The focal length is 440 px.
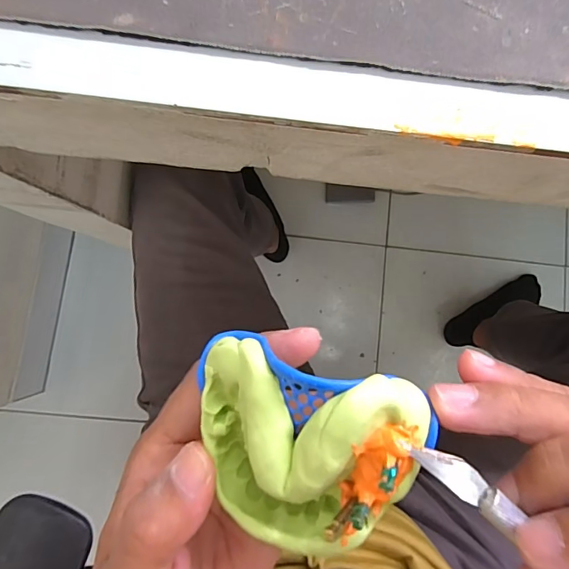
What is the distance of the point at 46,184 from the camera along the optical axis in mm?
339

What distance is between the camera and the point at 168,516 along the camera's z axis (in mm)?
142

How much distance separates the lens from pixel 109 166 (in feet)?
1.430

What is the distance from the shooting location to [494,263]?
3.031 feet

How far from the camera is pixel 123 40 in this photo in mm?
160

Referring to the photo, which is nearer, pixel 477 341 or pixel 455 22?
pixel 455 22

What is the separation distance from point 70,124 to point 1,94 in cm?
2.7

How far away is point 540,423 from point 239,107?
5.59 inches

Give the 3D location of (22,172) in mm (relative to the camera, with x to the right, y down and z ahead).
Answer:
(-174, -77, 308)

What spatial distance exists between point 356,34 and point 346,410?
0.433 feet

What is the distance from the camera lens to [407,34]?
0.509 feet

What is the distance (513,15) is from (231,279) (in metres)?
0.349

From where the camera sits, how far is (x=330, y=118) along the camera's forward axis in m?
0.161

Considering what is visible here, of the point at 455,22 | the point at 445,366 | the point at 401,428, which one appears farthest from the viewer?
the point at 445,366

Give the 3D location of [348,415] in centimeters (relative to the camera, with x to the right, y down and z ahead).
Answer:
(1.8, 3.4, 12.2)

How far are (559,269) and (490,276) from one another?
163 mm

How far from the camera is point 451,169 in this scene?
7.57 inches

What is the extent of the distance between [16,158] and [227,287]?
0.216 meters

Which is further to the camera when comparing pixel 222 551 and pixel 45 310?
pixel 45 310

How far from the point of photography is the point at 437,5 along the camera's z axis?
0.155 metres

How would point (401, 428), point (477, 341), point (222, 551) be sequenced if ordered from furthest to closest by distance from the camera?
point (477, 341) → point (222, 551) → point (401, 428)

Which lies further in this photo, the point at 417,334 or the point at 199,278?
the point at 417,334

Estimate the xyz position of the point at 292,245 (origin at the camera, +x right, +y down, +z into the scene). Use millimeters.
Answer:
(22, -87, 933)
